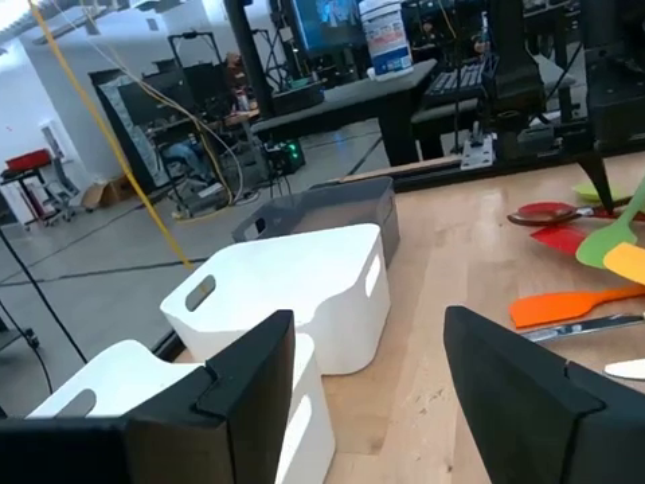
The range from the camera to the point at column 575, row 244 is 39.7 cm.
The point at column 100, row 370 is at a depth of 33.1 cm.
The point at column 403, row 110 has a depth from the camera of 104.5 cm.
